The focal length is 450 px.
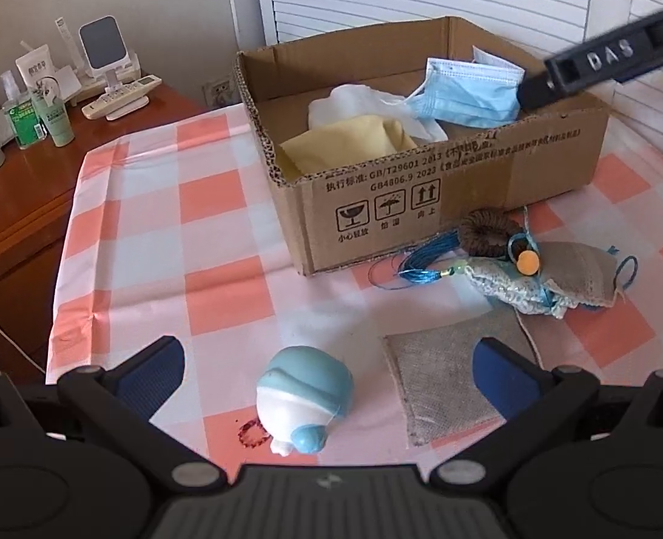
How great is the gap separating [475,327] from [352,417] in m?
0.083

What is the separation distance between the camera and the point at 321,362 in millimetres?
208

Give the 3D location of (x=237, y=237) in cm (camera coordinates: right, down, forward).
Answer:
(-7.0, -2.4, 33.1)

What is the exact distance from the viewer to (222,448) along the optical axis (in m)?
0.223

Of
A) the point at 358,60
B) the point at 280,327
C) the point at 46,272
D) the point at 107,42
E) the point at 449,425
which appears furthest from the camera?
the point at 107,42

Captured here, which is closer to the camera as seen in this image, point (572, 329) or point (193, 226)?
point (572, 329)

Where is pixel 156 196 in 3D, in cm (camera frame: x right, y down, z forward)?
(-15.4, -6.2, 37.2)

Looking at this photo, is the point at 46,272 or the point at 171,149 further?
the point at 46,272

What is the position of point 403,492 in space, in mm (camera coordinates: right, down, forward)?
(10, 31, 57)

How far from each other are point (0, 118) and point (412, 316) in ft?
2.365

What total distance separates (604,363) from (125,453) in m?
0.257

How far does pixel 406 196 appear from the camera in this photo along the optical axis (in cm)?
26.9

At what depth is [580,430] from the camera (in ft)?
0.260

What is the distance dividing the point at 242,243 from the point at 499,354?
237mm

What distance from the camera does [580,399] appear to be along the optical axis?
7.8 centimetres

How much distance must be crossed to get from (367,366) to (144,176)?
28.3 cm

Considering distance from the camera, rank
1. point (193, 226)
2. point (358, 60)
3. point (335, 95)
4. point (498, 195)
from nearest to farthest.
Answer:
1. point (498, 195)
2. point (193, 226)
3. point (335, 95)
4. point (358, 60)

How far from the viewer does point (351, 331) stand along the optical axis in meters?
0.268

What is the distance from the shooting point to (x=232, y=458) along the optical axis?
0.219 meters

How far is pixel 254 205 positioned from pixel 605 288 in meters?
0.261

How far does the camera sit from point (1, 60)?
2.052ft

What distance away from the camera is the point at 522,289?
0.778 ft

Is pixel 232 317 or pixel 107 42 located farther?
pixel 107 42
